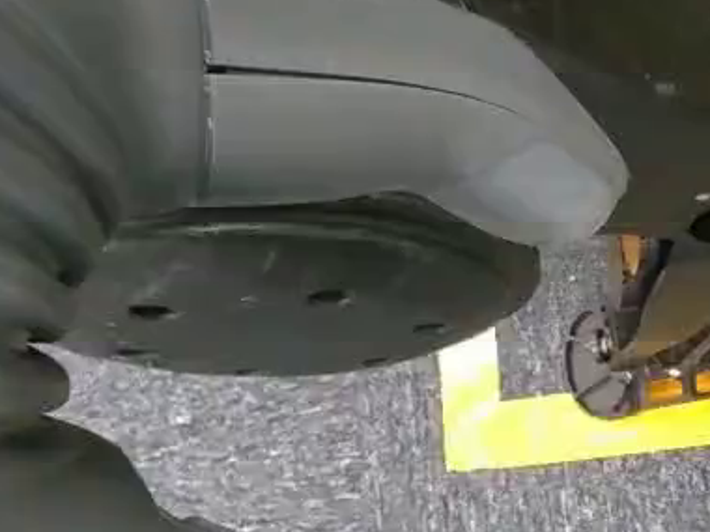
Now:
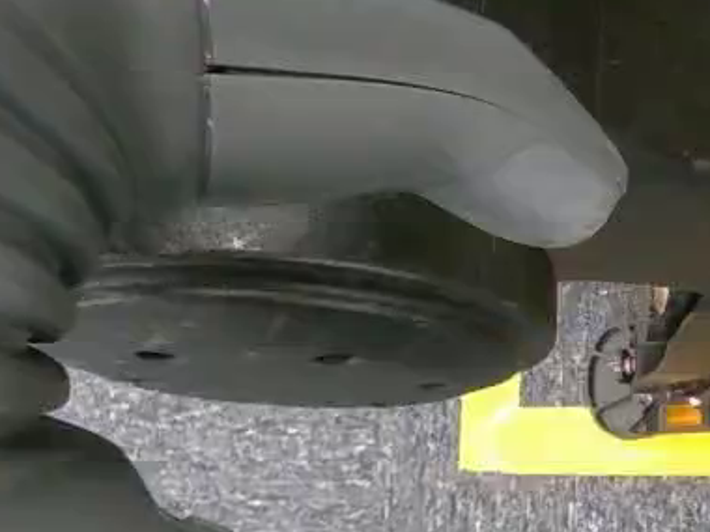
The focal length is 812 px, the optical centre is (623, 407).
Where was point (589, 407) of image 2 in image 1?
[570, 393]
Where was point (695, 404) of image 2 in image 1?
[676, 375]
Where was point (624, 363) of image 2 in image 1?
[601, 342]
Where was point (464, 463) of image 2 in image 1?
[451, 464]
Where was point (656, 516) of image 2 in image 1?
[649, 492]
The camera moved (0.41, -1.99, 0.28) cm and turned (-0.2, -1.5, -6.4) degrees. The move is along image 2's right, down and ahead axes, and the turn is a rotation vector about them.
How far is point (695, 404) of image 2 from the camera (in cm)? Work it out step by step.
Match in image 1: (676, 375)
Lens distortion: small
Without the rotation = (676, 375) rotated by (0.2, 1.5, 6.4) degrees = (701, 379)
Shift in y = 379 - 404 = -25 px
Pixels from centre = 379 - 407 = -28 px
Depth = (focal length * move down - pixels from centre * move ahead) / shift = (812 * (-1.99) - (-28) * 0.28) / (-25) = (-1615.88 - (-7.84)) / (-25) = -1608.04 / (-25) = 64.3 cm
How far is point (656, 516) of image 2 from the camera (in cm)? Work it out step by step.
Match in image 1: (649, 492)
Lens distortion: small
Without the rotation = (649, 492) rotated by (0.2, 1.5, 6.4) degrees = (661, 493)
Shift in y = 493 - 516 = -23 px
Pixels from centre = 493 - 407 = 86 px
Depth = (focal length * move down - pixels from centre * move ahead) / shift = (812 * (-1.99) - 86 * 0.28) / (-23) = (-1615.88 - 24.08) / (-23) = -1639.96 / (-23) = 71.3 cm
